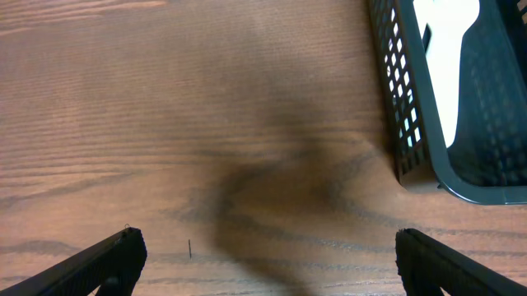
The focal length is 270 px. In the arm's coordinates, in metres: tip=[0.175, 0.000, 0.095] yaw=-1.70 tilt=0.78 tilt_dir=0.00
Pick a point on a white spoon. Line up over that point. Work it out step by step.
White spoon: pixel (453, 17)
Where the gripper would land: (282, 239)
Offset right in the image ≈ 0.152 m
Offset up in the image ≈ 0.183 m
Image right, in the arm's axes = (cos(yaw), sin(yaw)) = (cos(-1.70), sin(-1.70)) = (-0.129, -0.992)
Image up, in the arm's axes = (-sin(yaw), cos(yaw)) = (0.992, -0.129)
Move = offset right × image right + offset up × image up = 0.152 × (-0.129, -0.992) + 0.183 × (0.992, -0.129) = (0.162, -0.174) m
Target = tip + move = (0.175, 0.000) + (0.162, -0.174) = (0.337, -0.174) m
Distance to move = √(0.162² + (-0.174)²) = 0.238 m
Lined up to begin with (within 0.02 m)? 0.238 ≥ 0.02, so no
